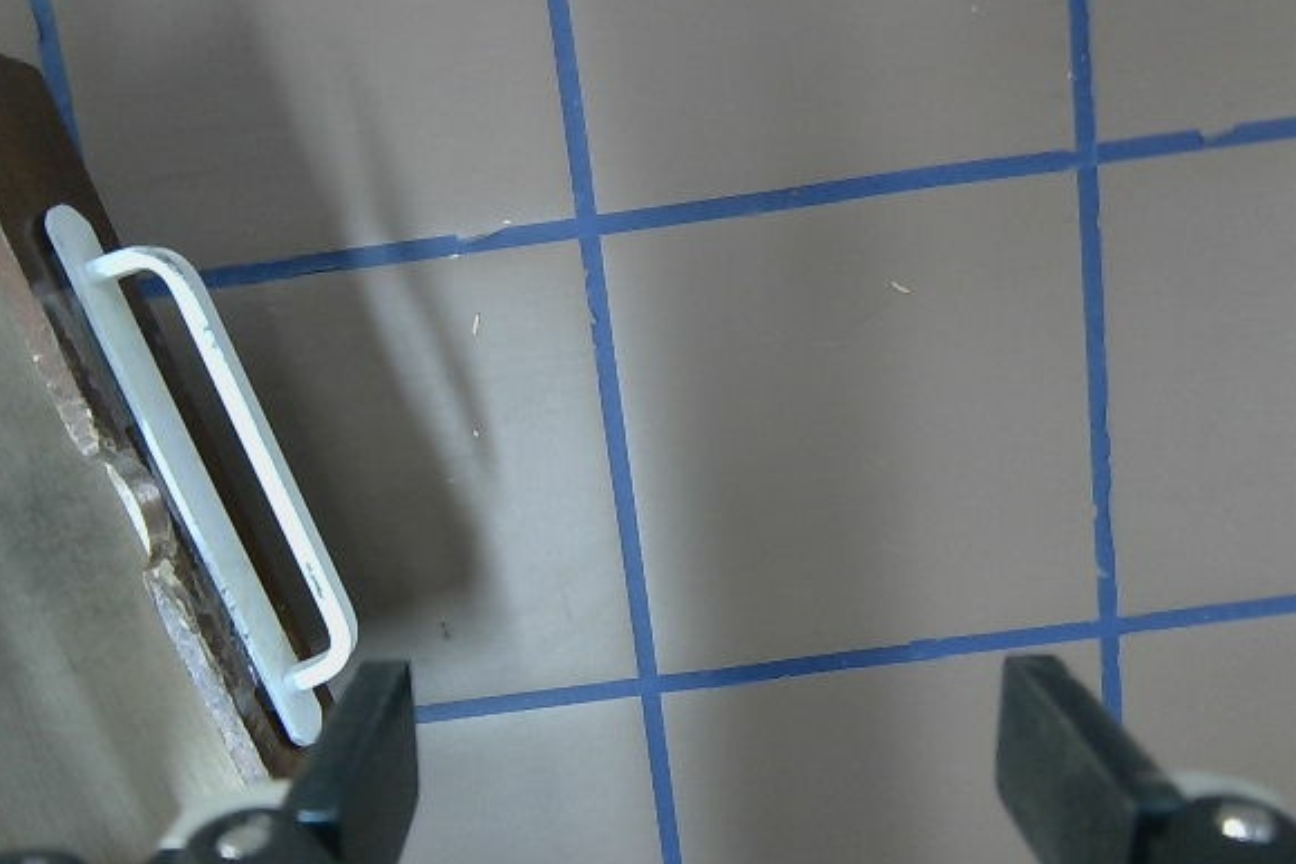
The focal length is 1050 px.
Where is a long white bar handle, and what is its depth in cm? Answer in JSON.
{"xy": [94, 271], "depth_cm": 34.5}
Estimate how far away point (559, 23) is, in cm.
47.8
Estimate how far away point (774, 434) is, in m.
0.515
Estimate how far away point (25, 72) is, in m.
0.410
